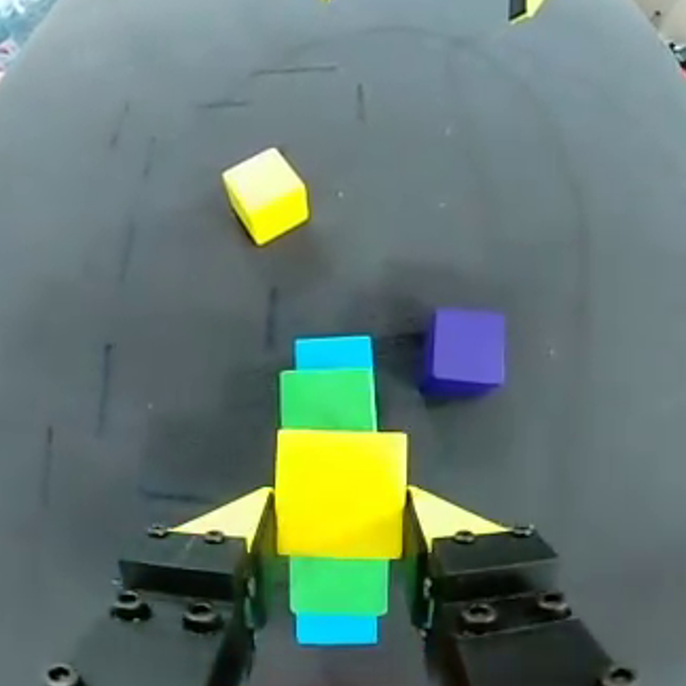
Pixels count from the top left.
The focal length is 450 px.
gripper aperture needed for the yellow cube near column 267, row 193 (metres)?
About 0.033 metres.
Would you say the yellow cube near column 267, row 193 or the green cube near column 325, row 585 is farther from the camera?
It's the yellow cube.
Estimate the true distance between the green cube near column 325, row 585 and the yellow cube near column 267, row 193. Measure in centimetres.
Estimated: 16.4 centimetres.
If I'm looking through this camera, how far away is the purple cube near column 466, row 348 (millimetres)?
The purple cube near column 466, row 348 sits about 176 millimetres away.
